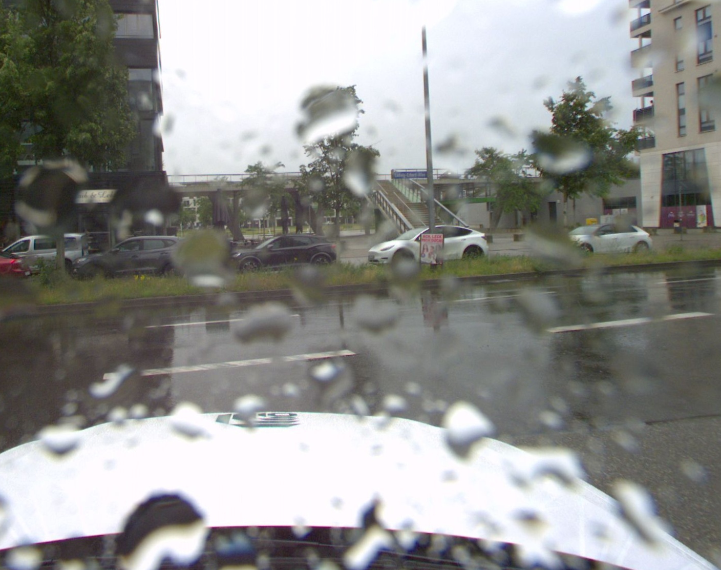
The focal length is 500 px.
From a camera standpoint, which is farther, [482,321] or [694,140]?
[694,140]

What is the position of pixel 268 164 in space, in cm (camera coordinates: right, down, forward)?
(-902, -1126, 4576)

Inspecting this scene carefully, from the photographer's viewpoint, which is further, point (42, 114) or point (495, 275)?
point (495, 275)

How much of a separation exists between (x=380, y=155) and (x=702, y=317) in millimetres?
8617

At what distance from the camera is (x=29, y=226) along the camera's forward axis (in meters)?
31.7

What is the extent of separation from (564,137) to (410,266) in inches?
270

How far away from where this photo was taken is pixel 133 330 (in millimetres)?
11198

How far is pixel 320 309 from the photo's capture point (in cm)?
1304

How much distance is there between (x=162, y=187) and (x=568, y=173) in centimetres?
1978

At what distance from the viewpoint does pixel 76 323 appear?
1077 cm

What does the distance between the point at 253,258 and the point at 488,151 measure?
70402 millimetres

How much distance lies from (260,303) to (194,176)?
137ft

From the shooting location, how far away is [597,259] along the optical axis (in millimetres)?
18628

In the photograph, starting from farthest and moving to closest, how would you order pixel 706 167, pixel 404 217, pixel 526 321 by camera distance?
pixel 706 167 → pixel 404 217 → pixel 526 321

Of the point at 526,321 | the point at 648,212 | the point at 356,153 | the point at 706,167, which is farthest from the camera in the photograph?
the point at 648,212

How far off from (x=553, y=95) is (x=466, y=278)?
796 cm

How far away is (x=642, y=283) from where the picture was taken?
23829mm

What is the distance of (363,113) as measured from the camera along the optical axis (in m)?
15.7

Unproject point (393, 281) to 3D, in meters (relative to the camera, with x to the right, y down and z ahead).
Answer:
(0.72, -0.13, 13.92)

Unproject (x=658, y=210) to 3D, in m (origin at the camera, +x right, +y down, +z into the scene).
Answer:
(26.55, -7.21, 52.97)

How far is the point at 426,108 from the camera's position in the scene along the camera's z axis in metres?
15.0

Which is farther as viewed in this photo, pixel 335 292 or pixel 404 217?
pixel 404 217

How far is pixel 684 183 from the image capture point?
50462 mm
